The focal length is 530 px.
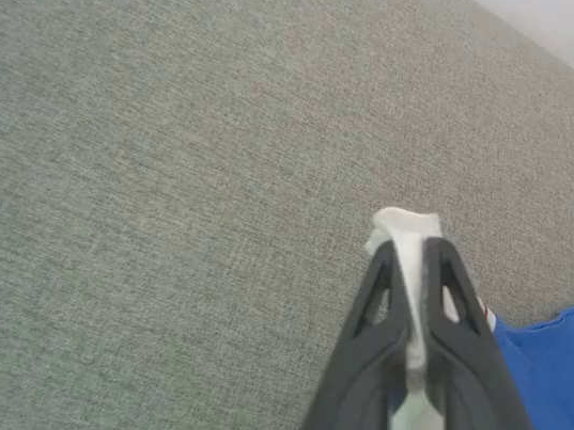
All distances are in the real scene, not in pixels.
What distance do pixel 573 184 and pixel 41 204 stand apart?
27.3cm

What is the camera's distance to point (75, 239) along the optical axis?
205 millimetres

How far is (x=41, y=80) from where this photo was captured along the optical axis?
0.225 m

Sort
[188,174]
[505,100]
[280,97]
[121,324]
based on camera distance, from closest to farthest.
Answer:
[121,324] → [188,174] → [280,97] → [505,100]

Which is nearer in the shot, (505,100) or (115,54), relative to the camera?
(115,54)

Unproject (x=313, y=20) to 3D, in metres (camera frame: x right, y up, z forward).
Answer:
(0.014, 0.108, 0.294)

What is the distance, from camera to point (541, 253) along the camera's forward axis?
26.3 centimetres

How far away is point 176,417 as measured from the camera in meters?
0.194

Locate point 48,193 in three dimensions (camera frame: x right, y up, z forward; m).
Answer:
(-0.079, 0.008, 0.208)

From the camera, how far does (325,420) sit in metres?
0.067

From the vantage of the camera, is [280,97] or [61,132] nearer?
[61,132]

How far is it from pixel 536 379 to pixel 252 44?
0.689ft

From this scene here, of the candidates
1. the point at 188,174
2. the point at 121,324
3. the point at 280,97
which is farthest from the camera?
the point at 280,97

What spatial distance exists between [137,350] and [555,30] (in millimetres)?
541

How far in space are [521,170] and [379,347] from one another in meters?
0.249

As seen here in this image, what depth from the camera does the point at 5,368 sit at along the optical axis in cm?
18.7

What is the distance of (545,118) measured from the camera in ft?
1.057

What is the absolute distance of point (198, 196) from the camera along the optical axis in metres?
0.222

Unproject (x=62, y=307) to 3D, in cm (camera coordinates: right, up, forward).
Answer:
(-6.9, -2.9, 19.6)

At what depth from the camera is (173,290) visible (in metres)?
0.206

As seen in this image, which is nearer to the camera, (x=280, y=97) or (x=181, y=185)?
(x=181, y=185)

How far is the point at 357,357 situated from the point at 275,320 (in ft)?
0.457

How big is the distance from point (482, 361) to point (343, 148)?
0.192m
